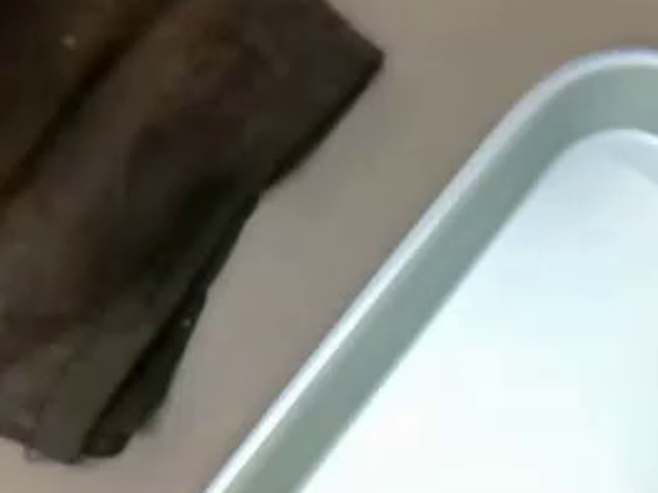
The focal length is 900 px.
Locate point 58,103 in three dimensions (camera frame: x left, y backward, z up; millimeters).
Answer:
(83, -268, 45)

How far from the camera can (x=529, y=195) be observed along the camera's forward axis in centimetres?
26.4

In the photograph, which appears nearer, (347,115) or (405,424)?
(405,424)

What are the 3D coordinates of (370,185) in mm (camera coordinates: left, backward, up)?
(-12, -269, 18)

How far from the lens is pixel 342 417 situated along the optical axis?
9.51 inches

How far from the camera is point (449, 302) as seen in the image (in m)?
0.255

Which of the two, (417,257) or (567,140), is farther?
(567,140)

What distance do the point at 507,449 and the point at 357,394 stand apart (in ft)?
0.147

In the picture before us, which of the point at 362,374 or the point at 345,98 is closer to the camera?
the point at 362,374

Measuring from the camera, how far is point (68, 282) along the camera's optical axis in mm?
248

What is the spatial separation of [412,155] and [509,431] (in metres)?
0.087

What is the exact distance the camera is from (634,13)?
11.34 inches

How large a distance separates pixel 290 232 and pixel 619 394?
0.106 metres

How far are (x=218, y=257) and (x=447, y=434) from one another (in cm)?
8.2

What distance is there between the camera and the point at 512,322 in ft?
0.835

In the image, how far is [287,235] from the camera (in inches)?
10.40

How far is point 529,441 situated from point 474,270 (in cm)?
5.1

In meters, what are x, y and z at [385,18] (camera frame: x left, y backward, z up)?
(-0.017, -0.286, 0.073)

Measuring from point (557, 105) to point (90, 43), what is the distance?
14.2 centimetres

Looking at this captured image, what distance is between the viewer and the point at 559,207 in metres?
0.264

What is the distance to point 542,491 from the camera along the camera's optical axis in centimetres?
24.0
